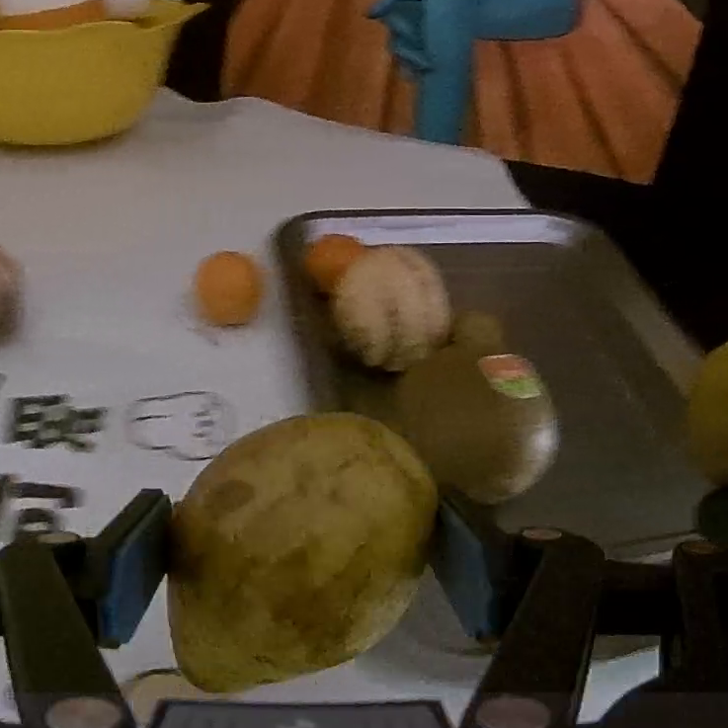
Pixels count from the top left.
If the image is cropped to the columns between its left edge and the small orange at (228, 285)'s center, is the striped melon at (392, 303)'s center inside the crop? no
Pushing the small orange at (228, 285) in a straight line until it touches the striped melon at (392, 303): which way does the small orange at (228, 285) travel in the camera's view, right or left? right
